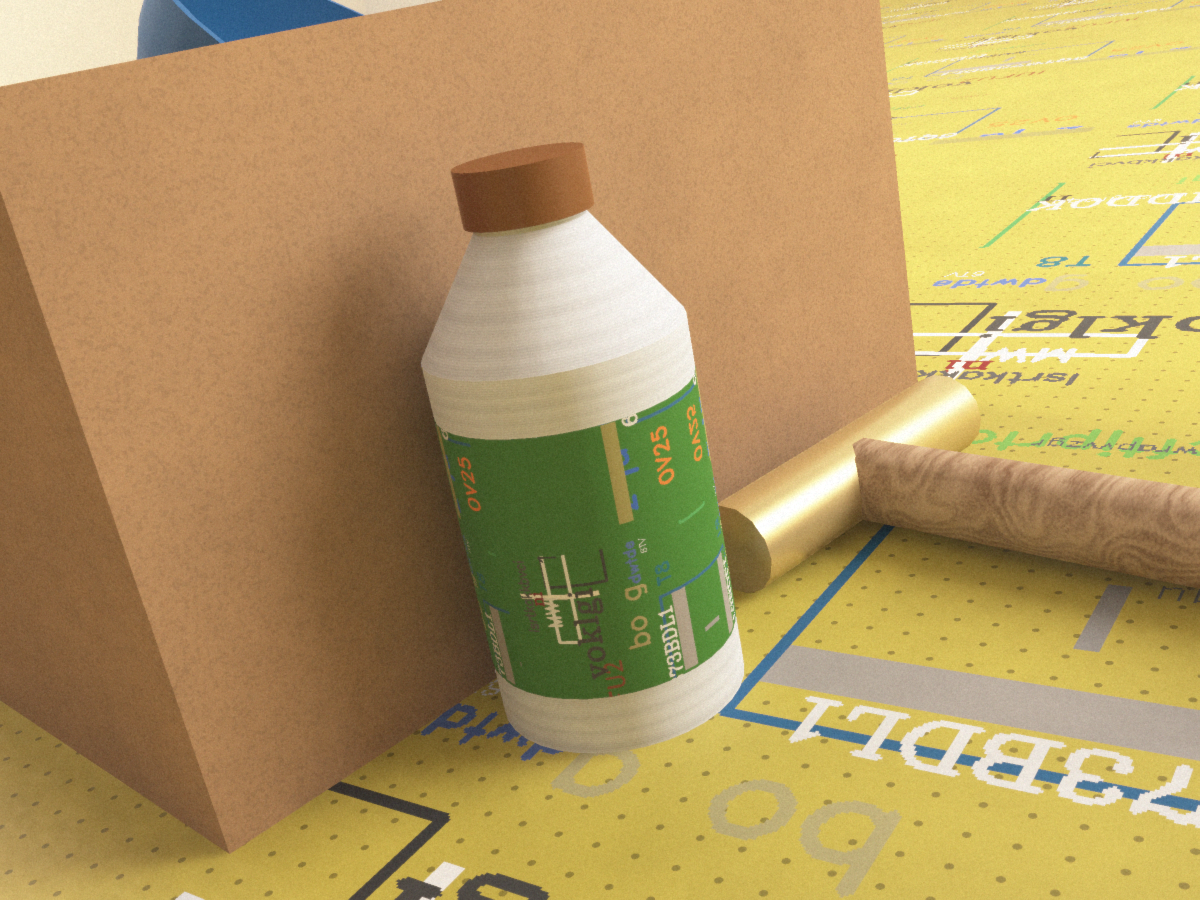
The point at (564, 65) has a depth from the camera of 33 cm.
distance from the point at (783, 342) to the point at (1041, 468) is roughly 10 cm
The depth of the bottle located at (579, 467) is 27 cm.
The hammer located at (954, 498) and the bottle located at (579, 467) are 13 cm apart.
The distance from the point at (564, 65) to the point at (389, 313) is 8 cm.
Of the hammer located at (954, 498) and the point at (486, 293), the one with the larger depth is the hammer located at (954, 498).
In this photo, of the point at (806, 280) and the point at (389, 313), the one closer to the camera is the point at (389, 313).
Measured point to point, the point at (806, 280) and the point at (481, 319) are 17 cm apart.
